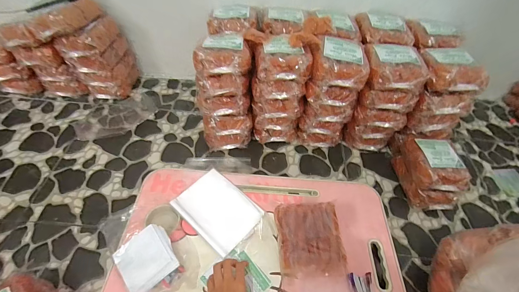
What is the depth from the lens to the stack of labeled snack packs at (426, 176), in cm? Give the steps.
Opposite edges: (394, 170), (468, 171)
True size across the view ≈ 19.6 cm
Size in pixels = √((468 - 394)² + (171 - 170)²) = 74 px
Focal length ≈ 250 px
Distance = focal length × true size / size in pixels = 250 × 19.6 / 74 = 66.2 cm
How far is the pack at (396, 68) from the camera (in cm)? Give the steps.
Opposite edges: (369, 74), (429, 74)
True size across the view ≈ 14.7 cm
Size in pixels = 429 - 369 = 60 px
Distance = focal length × true size / size in pixels = 250 × 14.7 / 60 = 61.2 cm
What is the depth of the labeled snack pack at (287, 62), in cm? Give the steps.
Opposite edges: (255, 58), (312, 58)
True size across the view ≈ 13.8 cm
Size in pixels = 312 - 255 = 57 px
Distance = focal length × true size / size in pixels = 250 × 13.8 / 57 = 60.5 cm
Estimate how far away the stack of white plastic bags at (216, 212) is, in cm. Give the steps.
Opposite edges: (193, 184), (246, 237)
True size across the view ≈ 17.8 cm
Size in pixels = √((246 - 193)² + (237 - 184)²) = 75 px
Distance = focal length × true size / size in pixels = 250 × 17.8 / 75 = 59.3 cm
